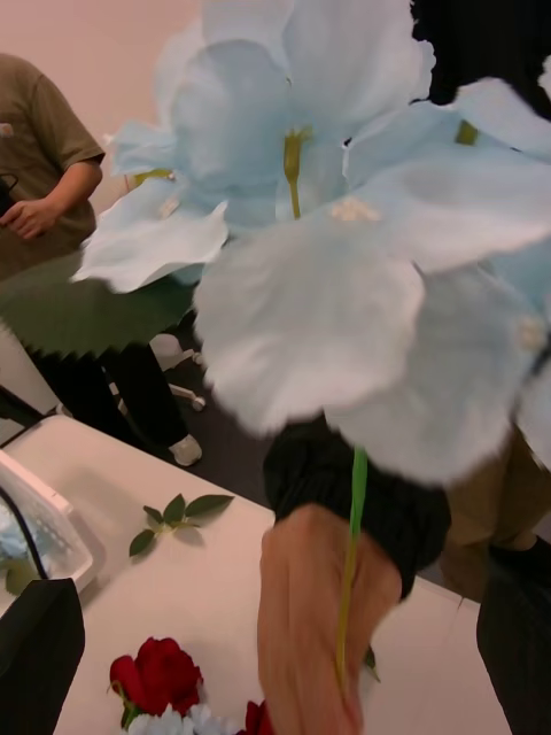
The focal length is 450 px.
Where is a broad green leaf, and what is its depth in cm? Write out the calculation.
Position in the image: (207, 503)
Endpoints: (186, 509), (232, 498)
Size in the image = sqrt((232 - 186)**2 + (509 - 498)**2) = 47 px
Real size ~ 7.0 cm
Depth = focal length * real size / size in the image = 450 * 7.0 / 47 = 67.0 cm
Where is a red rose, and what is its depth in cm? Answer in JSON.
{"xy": [157, 674], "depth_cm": 44.6}
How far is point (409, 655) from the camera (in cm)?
45.4
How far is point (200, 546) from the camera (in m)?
0.625
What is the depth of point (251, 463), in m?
1.817
